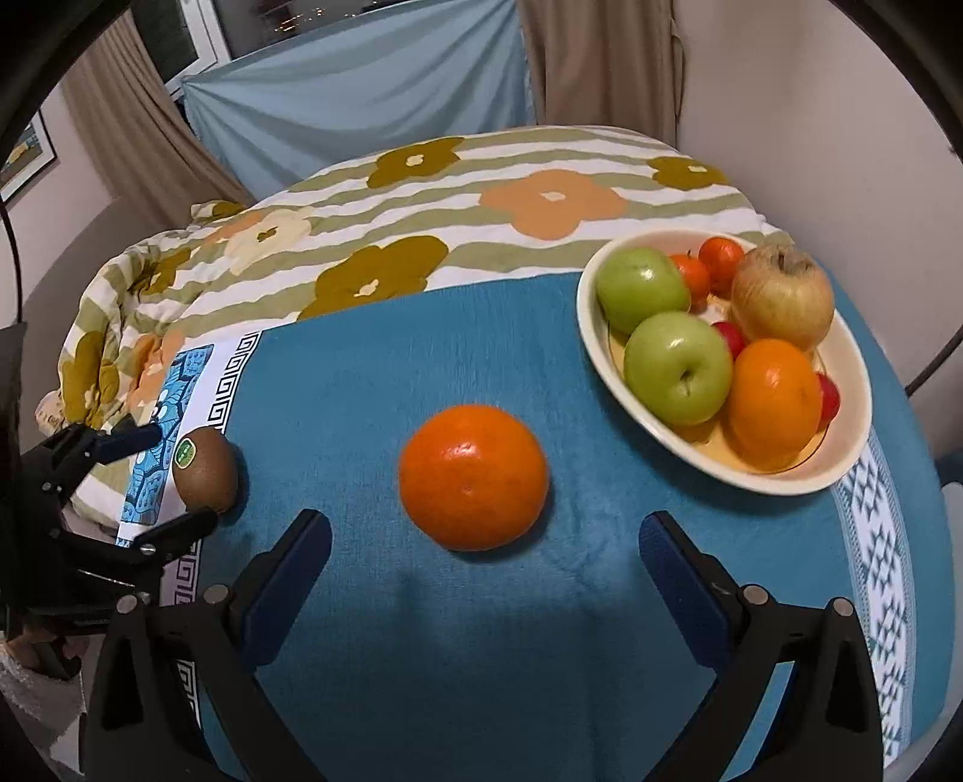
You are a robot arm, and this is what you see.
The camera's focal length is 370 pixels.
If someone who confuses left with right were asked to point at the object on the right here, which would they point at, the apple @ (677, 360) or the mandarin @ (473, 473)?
the mandarin
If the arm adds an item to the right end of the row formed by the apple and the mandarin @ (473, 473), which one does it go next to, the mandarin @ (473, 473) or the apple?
the apple
